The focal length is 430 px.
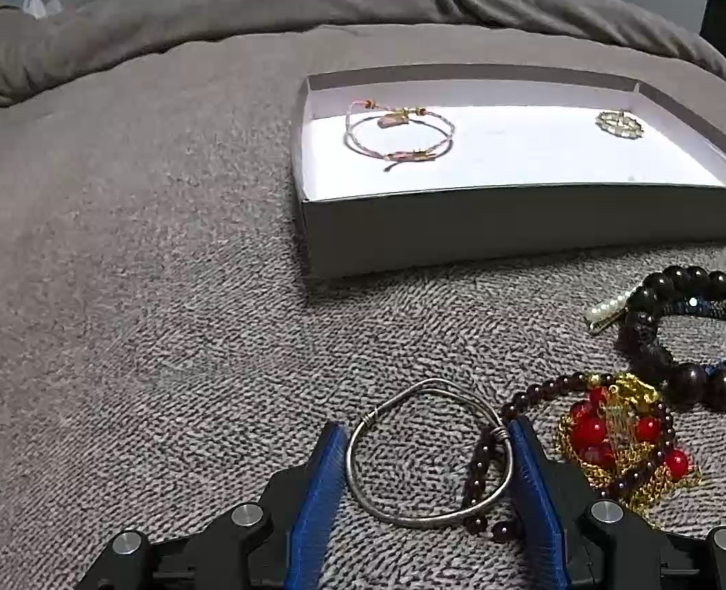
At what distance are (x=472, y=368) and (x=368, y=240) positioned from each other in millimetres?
59

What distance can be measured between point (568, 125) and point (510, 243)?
18.4 centimetres

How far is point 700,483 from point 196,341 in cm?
17.8

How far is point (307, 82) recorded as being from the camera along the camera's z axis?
0.276 meters

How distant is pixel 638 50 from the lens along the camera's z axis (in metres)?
0.620

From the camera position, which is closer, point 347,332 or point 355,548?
point 355,548

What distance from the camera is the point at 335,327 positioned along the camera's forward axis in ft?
0.497

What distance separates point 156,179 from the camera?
247 mm

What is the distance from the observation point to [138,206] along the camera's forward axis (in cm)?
22.5

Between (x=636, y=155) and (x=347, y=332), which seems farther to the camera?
(x=636, y=155)

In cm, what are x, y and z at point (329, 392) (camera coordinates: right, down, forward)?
(-1.1, 3.0, 13.1)

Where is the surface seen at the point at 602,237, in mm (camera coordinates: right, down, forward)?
(105, -27, 166)

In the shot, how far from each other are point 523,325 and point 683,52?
3.093ft

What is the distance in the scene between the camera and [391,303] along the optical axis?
158mm

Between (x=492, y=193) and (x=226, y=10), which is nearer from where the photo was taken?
(x=492, y=193)

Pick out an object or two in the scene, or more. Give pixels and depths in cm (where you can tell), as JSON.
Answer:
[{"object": "silver bangle", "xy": [429, 457]}, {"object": "dark bead string", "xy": [490, 457]}, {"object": "grey bed", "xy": [118, 320], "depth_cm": 16.2}]

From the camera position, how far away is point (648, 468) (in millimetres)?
92

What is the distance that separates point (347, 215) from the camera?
146 mm
